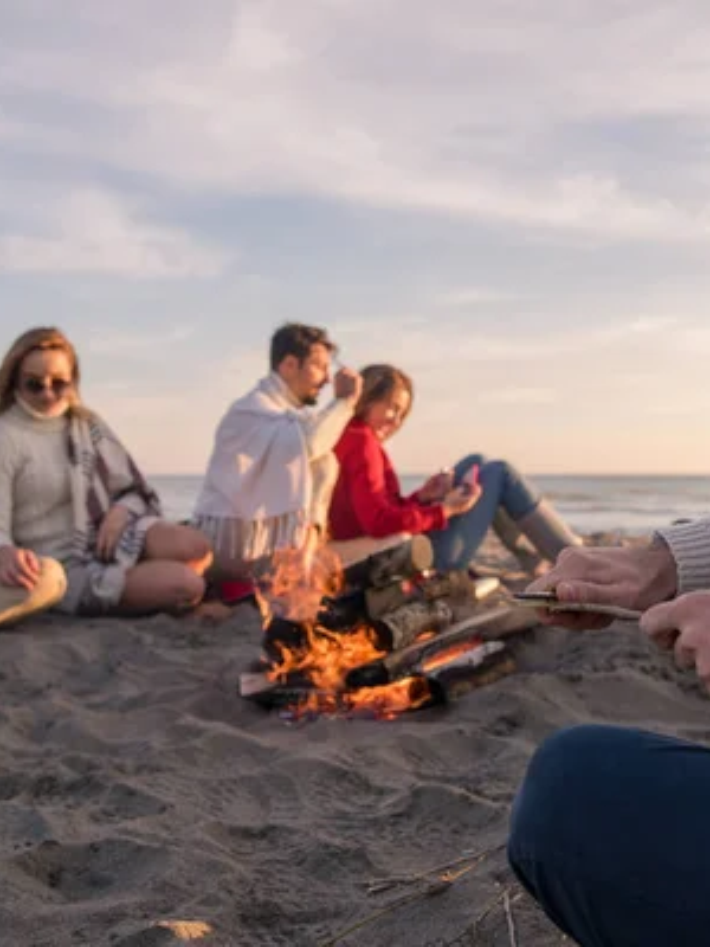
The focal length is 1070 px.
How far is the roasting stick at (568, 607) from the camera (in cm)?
205.7
